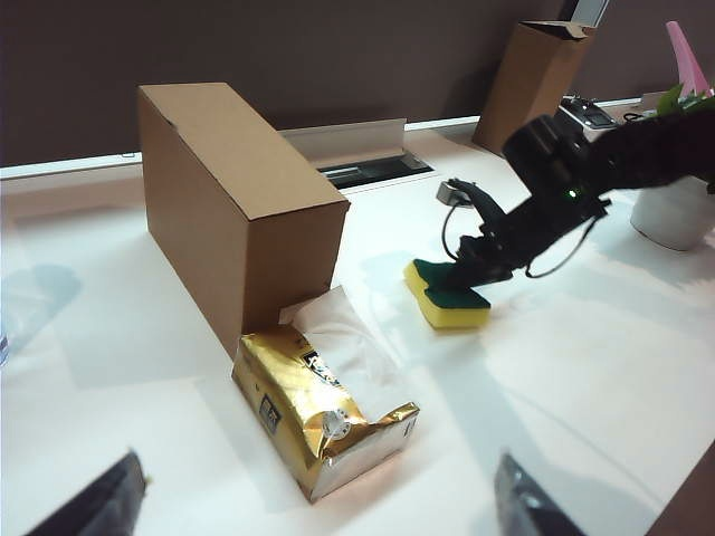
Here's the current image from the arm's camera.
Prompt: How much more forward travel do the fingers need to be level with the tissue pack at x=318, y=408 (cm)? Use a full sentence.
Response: In the gripper's forward direction, the gap from the tips to the tissue pack at x=318, y=408 measures 22.1 cm.

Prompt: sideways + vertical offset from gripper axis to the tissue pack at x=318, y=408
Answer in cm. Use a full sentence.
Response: The in-plane displacement from the gripper axis to the tissue pack at x=318, y=408 amounts to 3.0 cm to the left and 20.0 cm down.

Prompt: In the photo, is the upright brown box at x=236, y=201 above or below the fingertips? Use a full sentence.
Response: In the photo, the upright brown box at x=236, y=201 is above the fingertips.

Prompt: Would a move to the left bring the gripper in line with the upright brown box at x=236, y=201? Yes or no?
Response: Yes

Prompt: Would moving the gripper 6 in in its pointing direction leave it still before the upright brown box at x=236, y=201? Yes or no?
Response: Yes

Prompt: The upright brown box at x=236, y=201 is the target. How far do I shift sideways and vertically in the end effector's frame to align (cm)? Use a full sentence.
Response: To line the gripper up with the upright brown box at x=236, y=201 in its own frame, it should move 9.1 cm to the left and 5.9 cm down.

